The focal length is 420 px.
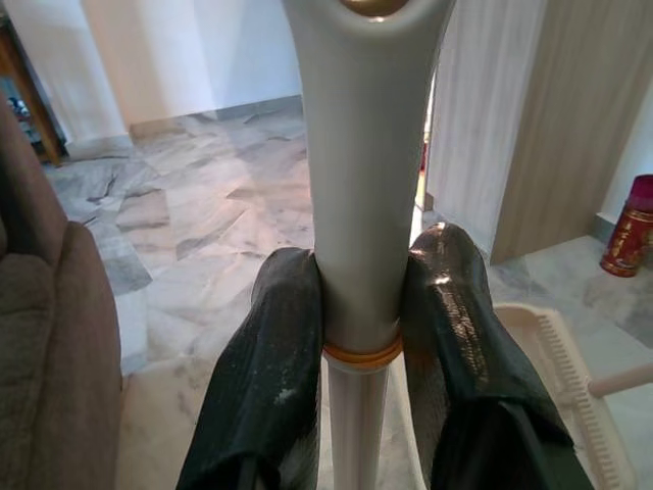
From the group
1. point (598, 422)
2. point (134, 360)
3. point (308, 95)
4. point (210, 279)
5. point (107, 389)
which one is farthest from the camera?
point (210, 279)

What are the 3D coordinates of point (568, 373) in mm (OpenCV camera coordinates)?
(288, 156, 501)

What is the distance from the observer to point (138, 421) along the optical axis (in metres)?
0.950

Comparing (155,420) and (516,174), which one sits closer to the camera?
(155,420)

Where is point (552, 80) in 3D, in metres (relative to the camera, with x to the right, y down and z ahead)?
(0.545, -0.404, 1.016)

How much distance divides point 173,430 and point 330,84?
103.1cm

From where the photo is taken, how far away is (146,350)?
1.120 meters

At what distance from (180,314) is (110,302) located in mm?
309

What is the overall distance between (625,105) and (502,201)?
43.2cm

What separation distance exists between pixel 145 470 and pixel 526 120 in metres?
1.202

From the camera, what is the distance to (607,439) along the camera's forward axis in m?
0.461

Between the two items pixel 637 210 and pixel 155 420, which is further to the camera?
pixel 637 210

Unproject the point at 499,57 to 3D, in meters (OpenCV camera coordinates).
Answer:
(0.433, -0.480, 1.062)

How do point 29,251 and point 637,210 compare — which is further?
point 637,210

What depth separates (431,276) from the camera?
0.244 ft

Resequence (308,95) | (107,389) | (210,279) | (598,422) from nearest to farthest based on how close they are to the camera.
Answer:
(308,95) < (598,422) < (107,389) < (210,279)

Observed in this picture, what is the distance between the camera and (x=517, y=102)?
104.4cm

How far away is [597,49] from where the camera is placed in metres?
1.017

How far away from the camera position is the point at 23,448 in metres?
0.507

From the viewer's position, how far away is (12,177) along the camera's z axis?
832 mm

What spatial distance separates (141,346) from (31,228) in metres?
0.434

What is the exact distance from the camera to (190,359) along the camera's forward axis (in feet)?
3.572

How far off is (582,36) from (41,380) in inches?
50.32
